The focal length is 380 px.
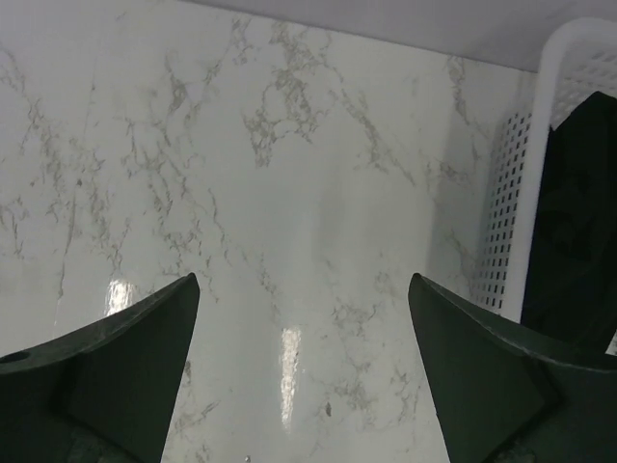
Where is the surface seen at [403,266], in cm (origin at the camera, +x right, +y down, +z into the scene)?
(8.9, 3.2, 34.7)

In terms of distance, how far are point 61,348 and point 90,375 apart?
10mm

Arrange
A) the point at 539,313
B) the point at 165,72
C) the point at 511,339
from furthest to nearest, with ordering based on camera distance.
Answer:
1. the point at 165,72
2. the point at 539,313
3. the point at 511,339

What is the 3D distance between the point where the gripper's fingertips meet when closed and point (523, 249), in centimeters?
17.7

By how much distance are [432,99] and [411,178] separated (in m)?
0.080

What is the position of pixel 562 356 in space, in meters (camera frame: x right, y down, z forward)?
(0.050, 0.024, 0.073)

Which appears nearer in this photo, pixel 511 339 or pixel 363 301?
pixel 511 339

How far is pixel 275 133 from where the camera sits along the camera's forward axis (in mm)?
338

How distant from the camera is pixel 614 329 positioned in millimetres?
332

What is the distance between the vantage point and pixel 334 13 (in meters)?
0.328

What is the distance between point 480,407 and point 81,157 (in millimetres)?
341

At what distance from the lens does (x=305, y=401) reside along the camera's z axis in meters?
0.331

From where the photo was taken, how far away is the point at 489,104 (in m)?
0.365

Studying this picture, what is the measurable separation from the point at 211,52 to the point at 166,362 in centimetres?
29.9

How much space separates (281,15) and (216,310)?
0.883ft

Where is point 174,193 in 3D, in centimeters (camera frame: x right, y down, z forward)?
(-11.4, -3.4, 32.5)

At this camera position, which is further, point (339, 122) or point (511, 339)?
point (339, 122)

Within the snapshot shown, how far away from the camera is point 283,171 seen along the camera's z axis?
33.7 centimetres

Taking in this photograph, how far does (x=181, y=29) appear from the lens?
33.1 centimetres

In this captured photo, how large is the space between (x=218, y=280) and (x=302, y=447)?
0.164 meters

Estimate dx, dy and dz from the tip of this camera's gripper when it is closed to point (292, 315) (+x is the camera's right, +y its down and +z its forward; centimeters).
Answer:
(-1.1, 5.3, 18.4)

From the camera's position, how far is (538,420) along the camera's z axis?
67mm

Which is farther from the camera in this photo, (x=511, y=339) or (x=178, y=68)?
(x=178, y=68)

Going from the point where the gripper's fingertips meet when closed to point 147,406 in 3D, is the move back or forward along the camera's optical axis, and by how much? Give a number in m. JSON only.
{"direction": "back", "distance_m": 0.047}

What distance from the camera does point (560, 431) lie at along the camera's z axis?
0.063 m

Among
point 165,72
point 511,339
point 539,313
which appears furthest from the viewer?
point 165,72

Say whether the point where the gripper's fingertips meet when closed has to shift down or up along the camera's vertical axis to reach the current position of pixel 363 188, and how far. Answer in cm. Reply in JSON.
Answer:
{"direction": "up", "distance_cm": 6.1}
